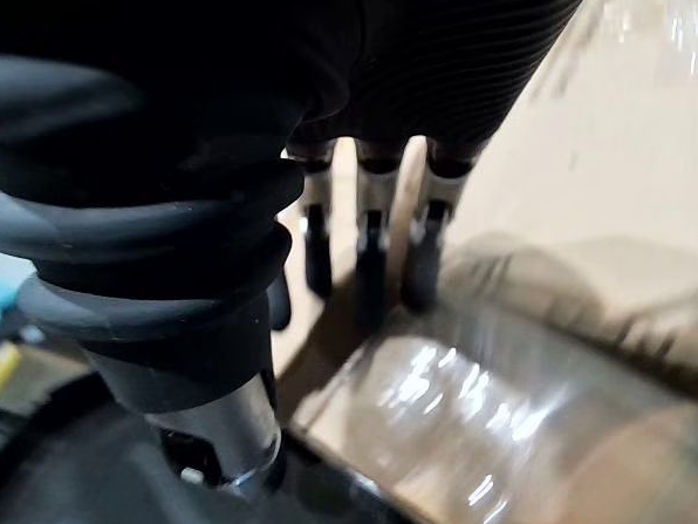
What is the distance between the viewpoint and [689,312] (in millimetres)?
149

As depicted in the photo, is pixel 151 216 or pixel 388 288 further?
pixel 388 288

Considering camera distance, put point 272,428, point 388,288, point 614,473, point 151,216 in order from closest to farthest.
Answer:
1. point 151,216
2. point 272,428
3. point 614,473
4. point 388,288

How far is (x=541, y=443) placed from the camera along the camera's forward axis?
0.141 meters

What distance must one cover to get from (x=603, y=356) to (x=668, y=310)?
0.033 metres

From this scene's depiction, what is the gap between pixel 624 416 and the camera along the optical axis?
138mm

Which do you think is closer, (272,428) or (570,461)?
(272,428)

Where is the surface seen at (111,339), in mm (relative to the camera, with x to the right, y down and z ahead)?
(-41, 14, 60)

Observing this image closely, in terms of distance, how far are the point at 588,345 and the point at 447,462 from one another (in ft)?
0.257

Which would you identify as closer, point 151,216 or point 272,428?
point 151,216

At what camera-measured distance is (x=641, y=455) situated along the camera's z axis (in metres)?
0.129

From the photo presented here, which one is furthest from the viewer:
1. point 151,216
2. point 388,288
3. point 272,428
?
point 388,288

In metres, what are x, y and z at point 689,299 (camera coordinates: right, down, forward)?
(0.141, 0.016, 0.151)

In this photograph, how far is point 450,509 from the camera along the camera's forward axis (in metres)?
0.136

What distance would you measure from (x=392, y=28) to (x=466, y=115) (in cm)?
3.8

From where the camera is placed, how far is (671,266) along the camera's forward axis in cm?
15.9

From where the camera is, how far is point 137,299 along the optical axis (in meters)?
0.058

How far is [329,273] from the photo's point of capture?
0.593 feet

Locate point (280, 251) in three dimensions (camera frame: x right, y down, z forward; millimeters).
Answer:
(-14, -2, 71)

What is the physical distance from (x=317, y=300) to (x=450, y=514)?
116 millimetres

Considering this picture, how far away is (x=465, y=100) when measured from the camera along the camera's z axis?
0.274ft

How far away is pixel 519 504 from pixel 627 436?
4.8 centimetres

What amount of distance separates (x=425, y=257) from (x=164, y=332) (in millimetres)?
128
